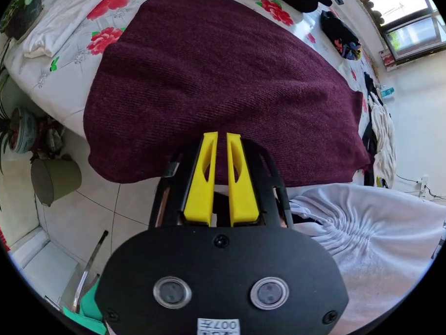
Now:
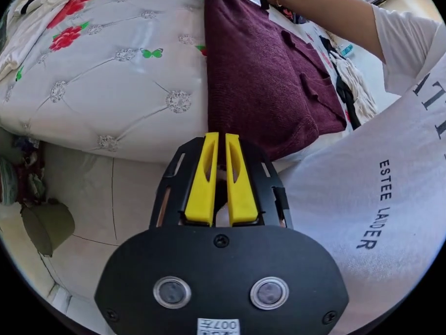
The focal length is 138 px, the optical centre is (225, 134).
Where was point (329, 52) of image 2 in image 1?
[369, 93]
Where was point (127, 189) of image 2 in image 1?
hidden
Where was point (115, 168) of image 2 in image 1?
hidden
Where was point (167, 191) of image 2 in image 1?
on the gripper
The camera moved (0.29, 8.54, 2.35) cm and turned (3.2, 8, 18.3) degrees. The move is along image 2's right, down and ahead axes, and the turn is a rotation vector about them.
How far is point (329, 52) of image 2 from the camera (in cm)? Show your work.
Match in image 1: (369, 93)
Lens distortion: too large to triangulate
Estimated depth ≈ 90.6 cm
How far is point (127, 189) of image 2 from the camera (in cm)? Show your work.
Match in image 1: hidden, so can't triangulate
Estimated depth ≈ 81.9 cm
